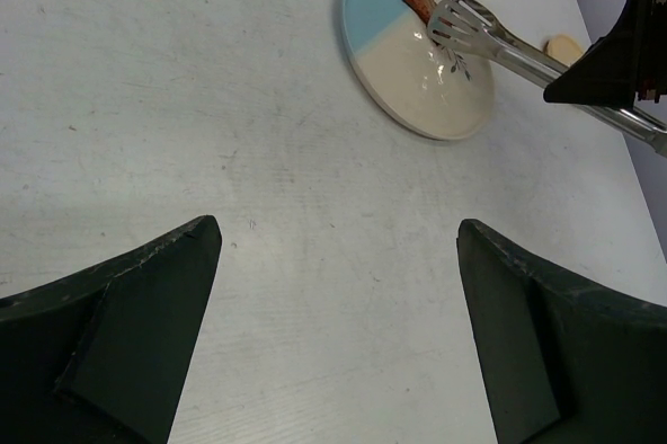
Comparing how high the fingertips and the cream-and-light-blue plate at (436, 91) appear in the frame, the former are lower.
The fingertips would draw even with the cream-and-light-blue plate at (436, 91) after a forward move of 28.2 cm.
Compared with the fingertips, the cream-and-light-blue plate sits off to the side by 9.2 cm right.
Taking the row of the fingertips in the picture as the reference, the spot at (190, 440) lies below it.
